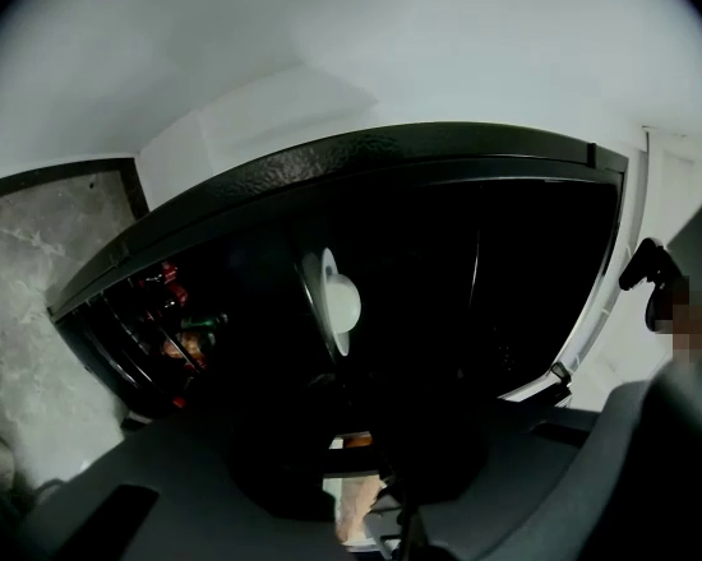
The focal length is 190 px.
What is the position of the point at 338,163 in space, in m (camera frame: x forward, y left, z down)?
(0.098, 0.007, -0.065)

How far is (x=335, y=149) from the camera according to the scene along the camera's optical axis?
9.8 centimetres

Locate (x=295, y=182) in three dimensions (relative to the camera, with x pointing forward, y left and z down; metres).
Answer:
(0.101, 0.032, -0.055)

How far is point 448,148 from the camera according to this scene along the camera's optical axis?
0.305ft

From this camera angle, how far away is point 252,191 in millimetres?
104

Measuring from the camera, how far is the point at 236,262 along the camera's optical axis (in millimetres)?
371

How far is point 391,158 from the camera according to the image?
0.315ft

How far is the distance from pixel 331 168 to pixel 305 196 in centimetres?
2.1

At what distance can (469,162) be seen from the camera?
92 mm

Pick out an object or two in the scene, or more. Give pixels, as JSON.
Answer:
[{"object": "door racks", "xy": [139, 335]}]

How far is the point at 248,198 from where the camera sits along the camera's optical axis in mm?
104

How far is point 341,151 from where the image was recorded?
9.8 cm
